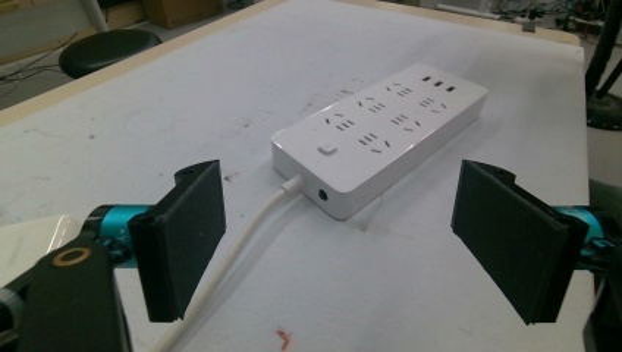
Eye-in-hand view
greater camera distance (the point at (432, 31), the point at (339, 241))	the point at (432, 31)
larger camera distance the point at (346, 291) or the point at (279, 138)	the point at (279, 138)
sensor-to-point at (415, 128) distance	26.9 centimetres
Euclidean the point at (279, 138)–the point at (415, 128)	11.5 centimetres
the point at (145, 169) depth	27.5 centimetres
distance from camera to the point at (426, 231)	22.9 centimetres
